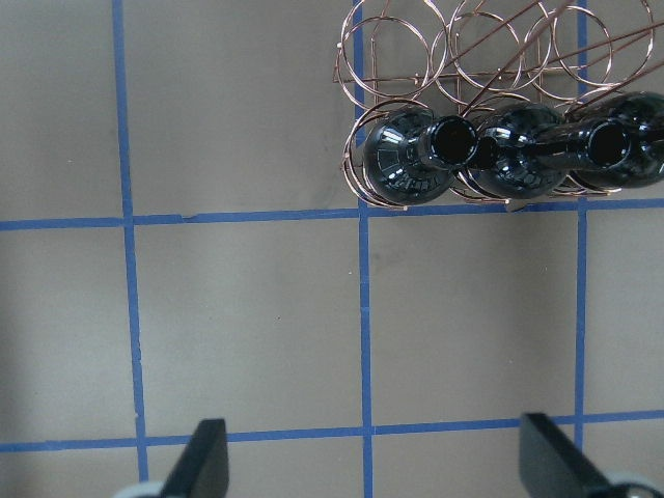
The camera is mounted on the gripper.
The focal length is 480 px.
**Estimate the camera's range to the basket at pixel <455, 42>. Report lengths in inches. Reply in plain English.**
I'd estimate 20 inches.

**Does the gap between the lens and the point at <246, 211> exceed 38 inches?**
no

**how far away is the point at <19, 416> from the camera in this shot
Report lengths in inches. Reply in plain English.**
The point at <19, 416> sits about 20 inches away.

**What's the depth of the point at <26, 167> in this frame? Report lengths in inches. Reply in plain English.**
About 19 inches.

**Estimate how far from the lens the point at <237, 408> is. Report lengths in inches. Reply in plain English.**
The point at <237, 408> sits about 20 inches away.

